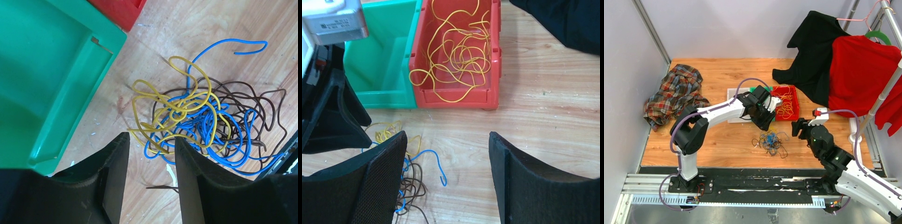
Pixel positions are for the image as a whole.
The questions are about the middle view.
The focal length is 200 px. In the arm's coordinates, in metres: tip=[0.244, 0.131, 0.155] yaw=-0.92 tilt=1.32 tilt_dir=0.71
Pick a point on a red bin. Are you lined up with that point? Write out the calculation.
Red bin: pixel (495, 70)
Spot straight below the gripper: (475, 169)
Offset right in the image ≈ 0.040 m
Offset up in the image ≈ 0.108 m
Image right, in the arm's axes = (cos(yaw), sin(yaw)) = (cos(-0.92), sin(-0.92)) = (0.606, -0.796)
Image up, in the arm's axes = (-sin(yaw), cos(yaw)) = (0.796, 0.606)
Move = offset right × image right + offset up × image up = 0.040 × (0.606, -0.796) + 0.108 × (0.796, 0.606) = (0.110, 0.034) m
New position = tip + move = (0.244, 0.131) + (0.110, 0.034) = (0.354, 0.165) m
Length of the move = √(0.110² + 0.034²) = 0.115 m
Lined up (within 0.02 m)? 0.115 ≥ 0.02, so no
